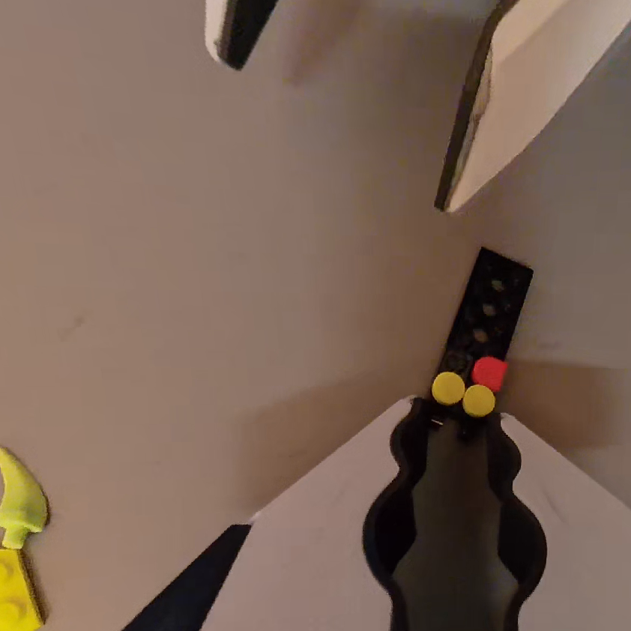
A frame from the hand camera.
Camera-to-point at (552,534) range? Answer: about 84 mm
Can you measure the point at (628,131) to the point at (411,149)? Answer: about 76 mm
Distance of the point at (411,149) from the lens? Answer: about 183 mm
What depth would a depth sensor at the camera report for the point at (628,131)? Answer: about 198 mm
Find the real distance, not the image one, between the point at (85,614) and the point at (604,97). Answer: about 205 mm
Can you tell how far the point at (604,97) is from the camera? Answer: about 202 mm
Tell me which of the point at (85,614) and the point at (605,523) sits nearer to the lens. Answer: the point at (605,523)
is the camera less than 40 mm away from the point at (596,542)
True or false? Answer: false
